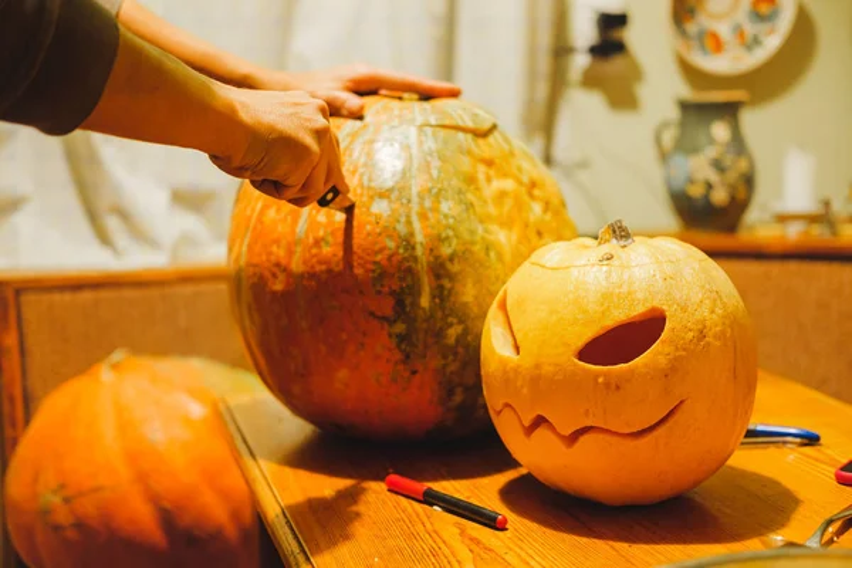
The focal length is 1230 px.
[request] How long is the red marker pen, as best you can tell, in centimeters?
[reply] ~11.7cm
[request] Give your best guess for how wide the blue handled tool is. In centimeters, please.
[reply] ~1.7cm
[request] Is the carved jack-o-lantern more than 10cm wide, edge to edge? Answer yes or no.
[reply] Yes
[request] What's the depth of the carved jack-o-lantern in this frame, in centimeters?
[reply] ~102.3cm
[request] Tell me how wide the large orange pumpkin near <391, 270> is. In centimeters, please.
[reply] ~35.1cm
